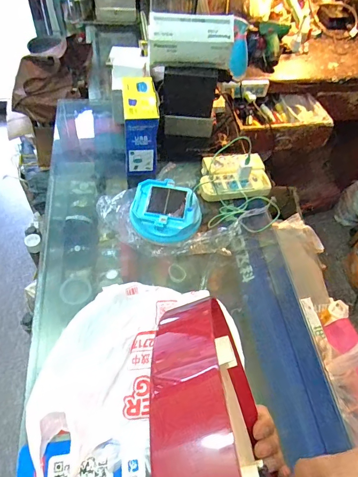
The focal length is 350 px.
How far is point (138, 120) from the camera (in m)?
0.940
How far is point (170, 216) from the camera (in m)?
0.842
